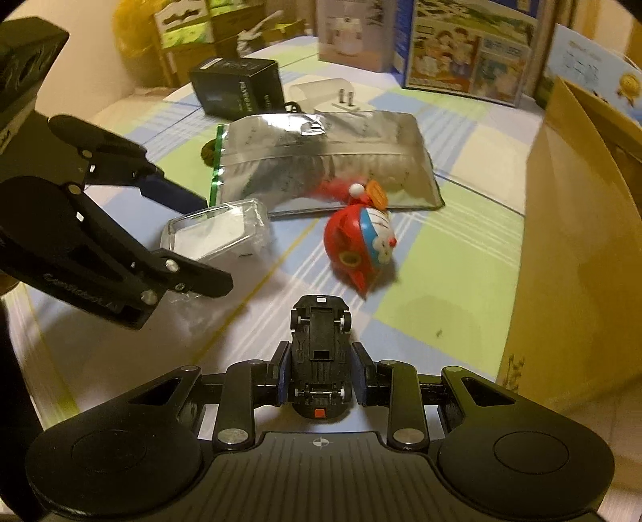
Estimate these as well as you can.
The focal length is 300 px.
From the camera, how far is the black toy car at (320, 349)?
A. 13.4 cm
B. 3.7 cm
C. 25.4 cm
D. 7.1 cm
A

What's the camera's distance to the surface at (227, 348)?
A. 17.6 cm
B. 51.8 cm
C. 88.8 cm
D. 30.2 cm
A

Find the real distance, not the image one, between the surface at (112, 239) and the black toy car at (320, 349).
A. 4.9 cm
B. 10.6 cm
B

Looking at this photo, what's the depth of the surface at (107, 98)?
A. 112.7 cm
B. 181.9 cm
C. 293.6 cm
A

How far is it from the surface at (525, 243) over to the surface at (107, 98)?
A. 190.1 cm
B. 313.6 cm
A

